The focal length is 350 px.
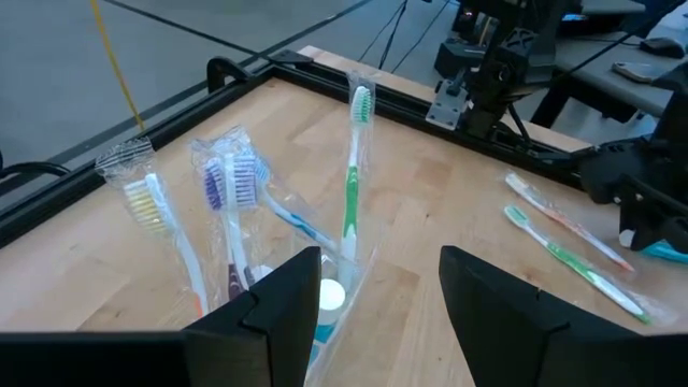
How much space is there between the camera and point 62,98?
184.6 cm

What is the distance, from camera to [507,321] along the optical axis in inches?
2.72

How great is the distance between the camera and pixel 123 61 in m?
2.228

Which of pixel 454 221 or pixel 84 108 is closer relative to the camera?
pixel 454 221

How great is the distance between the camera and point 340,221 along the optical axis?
0.394m

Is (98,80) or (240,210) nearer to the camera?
(240,210)

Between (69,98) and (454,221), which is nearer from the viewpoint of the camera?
(454,221)

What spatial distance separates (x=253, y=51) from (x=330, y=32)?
88.5 centimetres

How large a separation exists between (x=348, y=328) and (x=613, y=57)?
1.011 m

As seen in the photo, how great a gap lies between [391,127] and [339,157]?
12.9 cm

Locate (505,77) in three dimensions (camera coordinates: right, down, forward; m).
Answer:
(0.216, -0.162, 0.470)

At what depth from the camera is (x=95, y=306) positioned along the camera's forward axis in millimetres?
279

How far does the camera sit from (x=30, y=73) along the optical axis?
76.84 inches

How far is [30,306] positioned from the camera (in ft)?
0.887

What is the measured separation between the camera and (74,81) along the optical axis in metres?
1.977

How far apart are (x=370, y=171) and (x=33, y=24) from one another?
3099mm

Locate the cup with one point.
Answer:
[321, 321]

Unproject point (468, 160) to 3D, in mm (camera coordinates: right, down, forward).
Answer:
(185, -55, 531)
